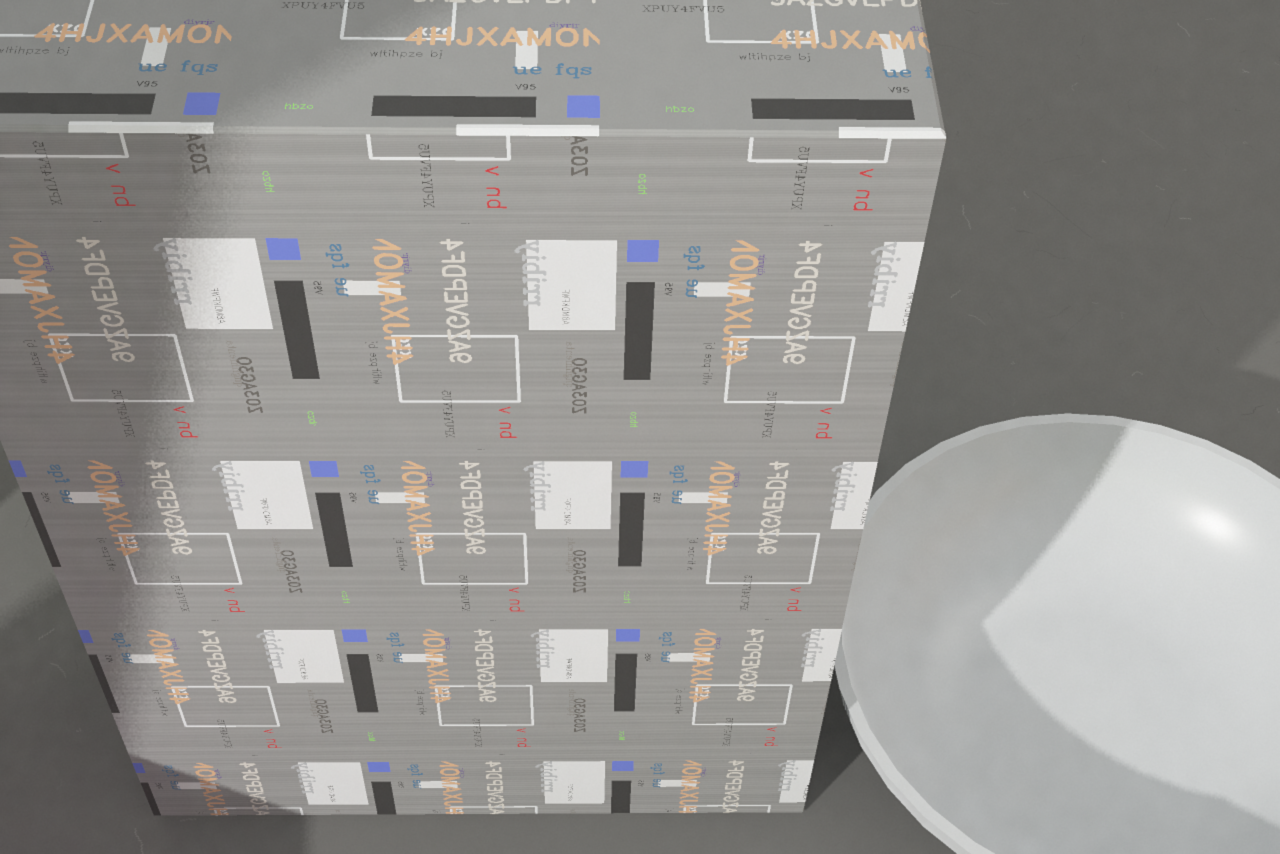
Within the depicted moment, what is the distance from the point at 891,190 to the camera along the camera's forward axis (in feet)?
0.916

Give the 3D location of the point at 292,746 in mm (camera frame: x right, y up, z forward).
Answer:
(-82, -75, 414)

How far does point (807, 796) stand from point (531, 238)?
0.702ft

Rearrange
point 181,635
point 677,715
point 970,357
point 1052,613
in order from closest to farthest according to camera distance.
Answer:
point 181,635 → point 677,715 → point 1052,613 → point 970,357

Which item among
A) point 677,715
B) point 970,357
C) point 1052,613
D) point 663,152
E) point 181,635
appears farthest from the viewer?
point 970,357

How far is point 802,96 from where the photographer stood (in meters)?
0.275

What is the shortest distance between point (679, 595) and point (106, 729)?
0.577 feet

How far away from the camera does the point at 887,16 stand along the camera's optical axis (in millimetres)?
288

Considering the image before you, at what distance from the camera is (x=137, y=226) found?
282mm

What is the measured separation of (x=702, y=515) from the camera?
13.62 inches

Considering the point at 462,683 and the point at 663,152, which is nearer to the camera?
the point at 663,152

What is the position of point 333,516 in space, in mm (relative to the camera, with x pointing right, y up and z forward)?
(-60, -17, 344)

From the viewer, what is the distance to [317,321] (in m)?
0.300

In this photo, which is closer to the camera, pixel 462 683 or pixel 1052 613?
pixel 462 683

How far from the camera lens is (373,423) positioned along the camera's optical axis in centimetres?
32.2

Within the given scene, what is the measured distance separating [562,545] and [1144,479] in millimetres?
204

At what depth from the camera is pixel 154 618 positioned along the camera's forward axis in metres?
0.371

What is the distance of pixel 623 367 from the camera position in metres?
0.311

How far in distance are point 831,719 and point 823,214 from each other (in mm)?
213

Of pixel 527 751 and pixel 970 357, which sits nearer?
pixel 527 751

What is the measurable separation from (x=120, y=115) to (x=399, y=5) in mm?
49

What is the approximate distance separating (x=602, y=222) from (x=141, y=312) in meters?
0.080

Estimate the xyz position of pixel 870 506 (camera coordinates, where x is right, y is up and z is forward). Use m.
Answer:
(0.060, -0.021, 0.461)
